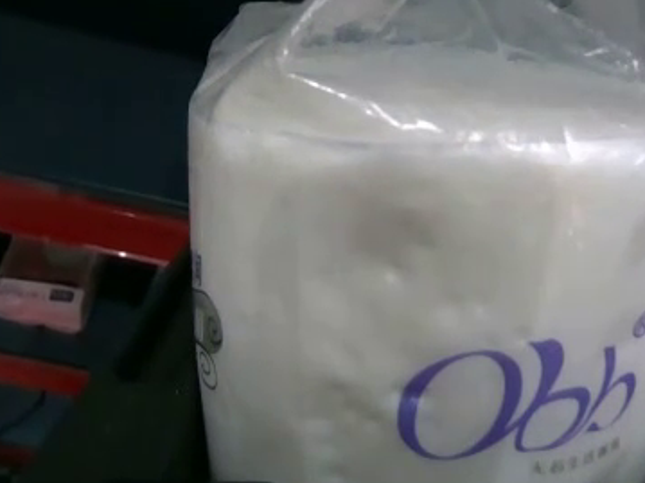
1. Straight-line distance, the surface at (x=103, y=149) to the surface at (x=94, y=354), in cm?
40.2cm.
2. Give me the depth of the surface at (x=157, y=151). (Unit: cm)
40.0cm.
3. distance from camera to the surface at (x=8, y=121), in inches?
15.5in.
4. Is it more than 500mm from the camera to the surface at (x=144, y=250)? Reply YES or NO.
NO.
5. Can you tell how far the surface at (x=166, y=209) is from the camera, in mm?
387mm.
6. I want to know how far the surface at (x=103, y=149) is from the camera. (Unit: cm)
39.3cm.
